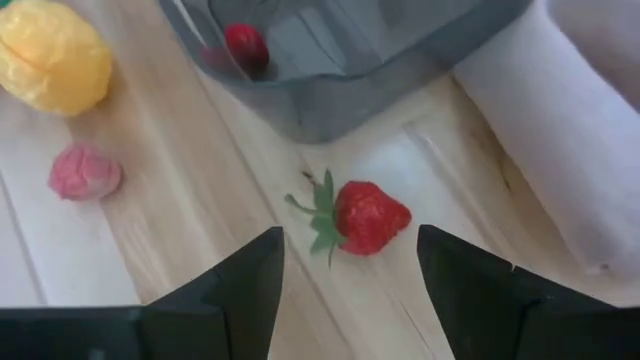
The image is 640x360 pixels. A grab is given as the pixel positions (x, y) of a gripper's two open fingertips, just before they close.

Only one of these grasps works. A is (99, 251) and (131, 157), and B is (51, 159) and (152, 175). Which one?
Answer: B

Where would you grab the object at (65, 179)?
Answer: [[80, 224], [114, 133]]

